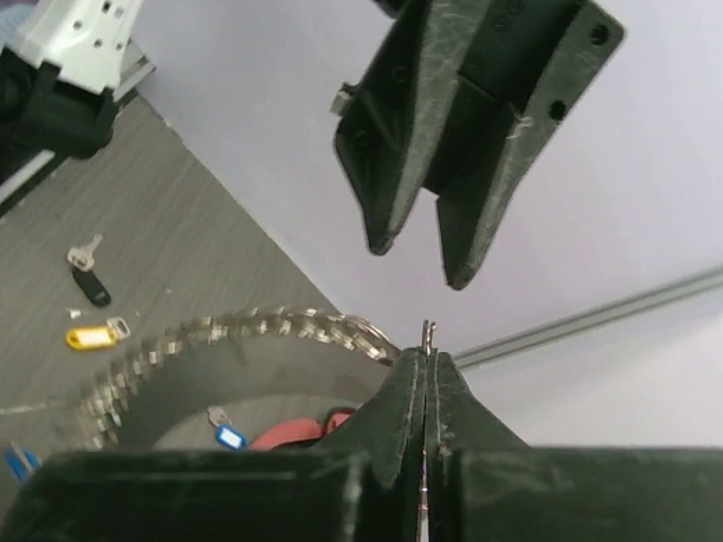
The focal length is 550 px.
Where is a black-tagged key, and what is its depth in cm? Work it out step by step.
Location: (95, 290)
Edge pixels: (80, 269), (104, 305)
Span in the image = √((104 − 80)² + (305 − 269)²) = 43 px
Real span ≈ 4.2 cm
Depth = focal length × real span / span in the image = 550 × 4.2 / 43 = 53.7 cm
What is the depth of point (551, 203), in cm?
86.7
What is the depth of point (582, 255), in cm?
93.2
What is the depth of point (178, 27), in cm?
71.2
